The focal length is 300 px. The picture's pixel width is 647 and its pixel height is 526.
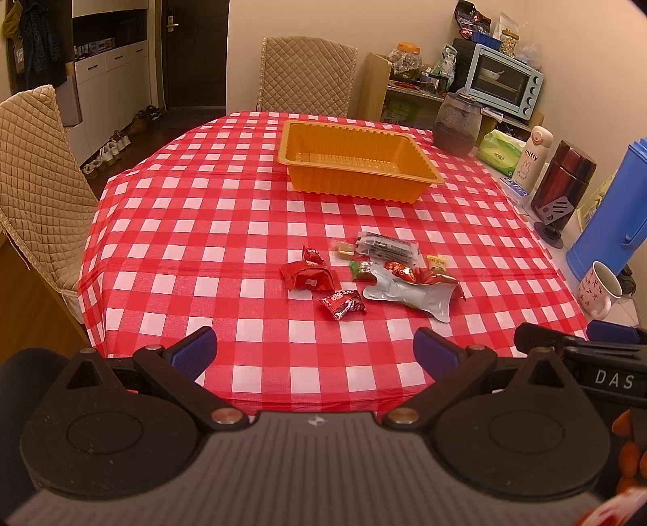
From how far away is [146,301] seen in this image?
0.307 meters

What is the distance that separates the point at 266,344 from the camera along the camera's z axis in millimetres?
293

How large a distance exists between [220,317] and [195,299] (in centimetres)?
3.9

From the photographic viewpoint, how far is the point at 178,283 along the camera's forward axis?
1.089 ft

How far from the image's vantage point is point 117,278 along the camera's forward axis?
322mm

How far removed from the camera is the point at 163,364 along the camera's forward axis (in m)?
0.080

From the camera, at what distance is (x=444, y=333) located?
0.325 metres

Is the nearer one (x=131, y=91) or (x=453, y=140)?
(x=453, y=140)

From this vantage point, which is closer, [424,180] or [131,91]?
[424,180]

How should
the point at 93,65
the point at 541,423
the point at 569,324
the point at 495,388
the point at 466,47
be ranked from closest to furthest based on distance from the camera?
the point at 541,423
the point at 495,388
the point at 569,324
the point at 466,47
the point at 93,65

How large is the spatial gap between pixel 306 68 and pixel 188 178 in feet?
3.251

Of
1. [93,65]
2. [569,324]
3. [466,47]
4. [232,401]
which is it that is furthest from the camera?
[93,65]

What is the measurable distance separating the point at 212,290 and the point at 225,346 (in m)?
0.075

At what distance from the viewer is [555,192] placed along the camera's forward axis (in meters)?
0.521

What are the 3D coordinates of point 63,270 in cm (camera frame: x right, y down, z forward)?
(-78.4, 4.5, 69.5)

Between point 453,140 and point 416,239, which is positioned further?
point 453,140

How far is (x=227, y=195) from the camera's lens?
1.537 feet

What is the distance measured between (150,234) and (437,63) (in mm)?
1574

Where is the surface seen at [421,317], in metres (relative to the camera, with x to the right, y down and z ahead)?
(0.125, 0.073, 0.337)

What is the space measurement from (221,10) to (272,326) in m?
3.180

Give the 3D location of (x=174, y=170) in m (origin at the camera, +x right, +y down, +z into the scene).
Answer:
(-0.260, -0.156, 0.497)

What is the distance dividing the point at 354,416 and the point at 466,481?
0.030 metres

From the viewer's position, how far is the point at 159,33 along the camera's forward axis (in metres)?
2.156
